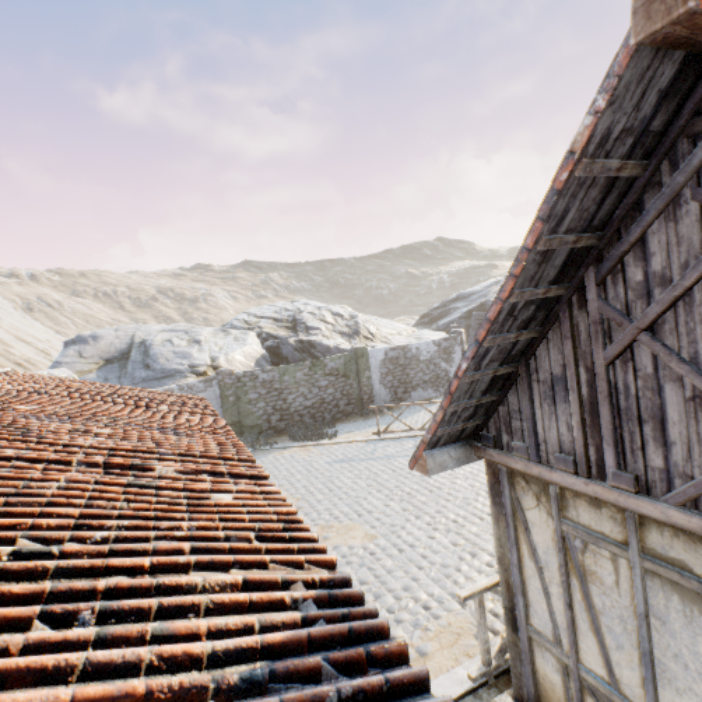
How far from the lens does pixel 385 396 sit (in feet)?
73.0

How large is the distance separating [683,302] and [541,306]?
0.96m

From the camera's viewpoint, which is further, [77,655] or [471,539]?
[471,539]

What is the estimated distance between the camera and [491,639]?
6.24 m

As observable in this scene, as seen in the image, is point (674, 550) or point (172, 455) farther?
point (172, 455)

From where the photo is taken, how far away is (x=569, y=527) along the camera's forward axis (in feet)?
13.4

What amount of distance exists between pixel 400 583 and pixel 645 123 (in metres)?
7.63

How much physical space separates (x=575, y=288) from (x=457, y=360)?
21.0 meters

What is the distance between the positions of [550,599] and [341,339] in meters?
24.7

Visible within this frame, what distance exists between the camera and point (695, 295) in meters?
2.57

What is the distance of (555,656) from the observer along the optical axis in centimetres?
459

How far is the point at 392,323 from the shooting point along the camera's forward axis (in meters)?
39.3

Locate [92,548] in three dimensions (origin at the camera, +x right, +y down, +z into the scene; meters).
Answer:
(-1.42, 1.09, 2.59)

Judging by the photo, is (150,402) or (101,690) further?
(150,402)

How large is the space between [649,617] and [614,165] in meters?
3.45

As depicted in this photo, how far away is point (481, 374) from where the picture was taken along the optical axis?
12.6 feet

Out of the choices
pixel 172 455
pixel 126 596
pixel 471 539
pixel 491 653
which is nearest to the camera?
pixel 126 596

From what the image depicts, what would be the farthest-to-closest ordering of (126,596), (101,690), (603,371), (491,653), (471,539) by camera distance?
(471,539) > (491,653) > (603,371) > (126,596) > (101,690)

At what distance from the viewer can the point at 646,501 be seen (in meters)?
3.04

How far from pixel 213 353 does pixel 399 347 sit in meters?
9.02

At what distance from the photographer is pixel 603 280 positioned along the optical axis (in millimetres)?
3099

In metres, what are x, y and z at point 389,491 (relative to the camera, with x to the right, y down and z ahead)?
(1.04, 3.69, 11.90)

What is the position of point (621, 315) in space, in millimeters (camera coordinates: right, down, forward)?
(1878, -248, 3004)
